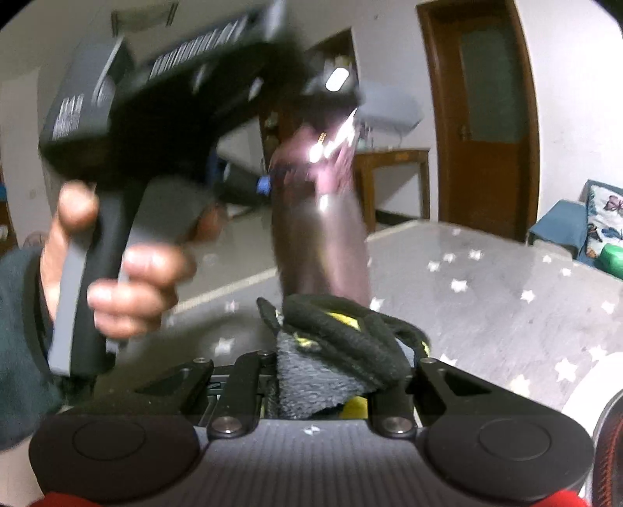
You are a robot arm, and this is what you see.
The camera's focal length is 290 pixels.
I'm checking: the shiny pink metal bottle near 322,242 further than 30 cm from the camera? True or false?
false
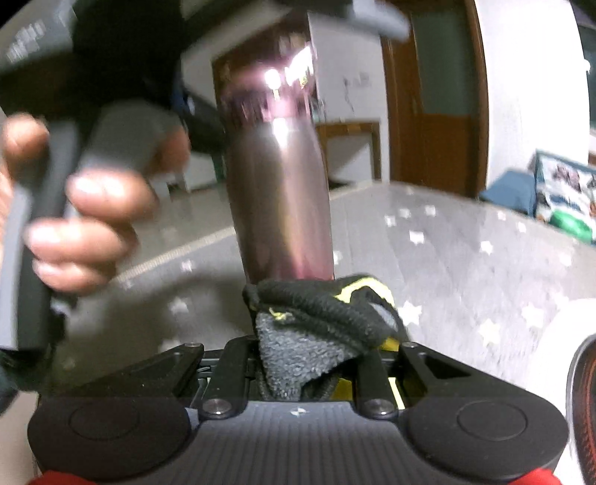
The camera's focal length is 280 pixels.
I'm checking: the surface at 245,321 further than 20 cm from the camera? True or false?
true
